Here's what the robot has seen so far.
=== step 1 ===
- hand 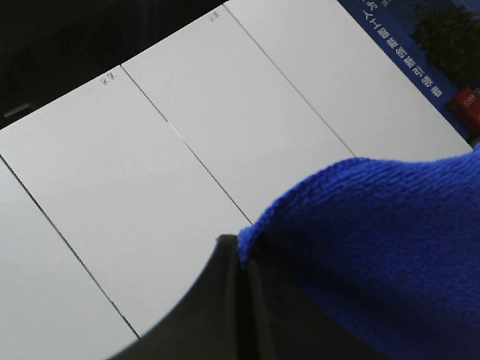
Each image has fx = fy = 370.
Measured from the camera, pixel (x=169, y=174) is 1041 millimetres away.
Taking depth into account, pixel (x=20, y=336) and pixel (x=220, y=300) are 995 millimetres apart.
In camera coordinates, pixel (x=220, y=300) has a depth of 79 millimetres.
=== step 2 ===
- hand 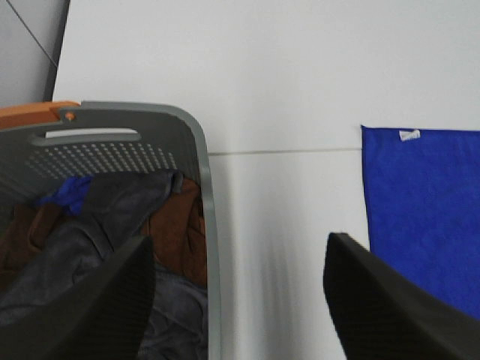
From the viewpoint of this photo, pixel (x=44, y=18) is 605 millimetres away.
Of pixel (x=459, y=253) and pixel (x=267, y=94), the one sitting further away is pixel (x=267, y=94).
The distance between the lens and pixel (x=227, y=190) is 524 millimetres.
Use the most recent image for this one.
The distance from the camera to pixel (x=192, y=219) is 457 millimetres.
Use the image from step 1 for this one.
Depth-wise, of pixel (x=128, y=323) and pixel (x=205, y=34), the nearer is pixel (x=128, y=323).
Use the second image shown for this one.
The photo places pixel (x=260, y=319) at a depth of 461 millimetres.
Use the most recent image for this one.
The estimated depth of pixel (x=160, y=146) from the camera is 428 millimetres.
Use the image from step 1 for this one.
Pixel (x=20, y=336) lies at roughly 857 millimetres from the camera.
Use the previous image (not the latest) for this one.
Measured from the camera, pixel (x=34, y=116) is 1017 millimetres away.
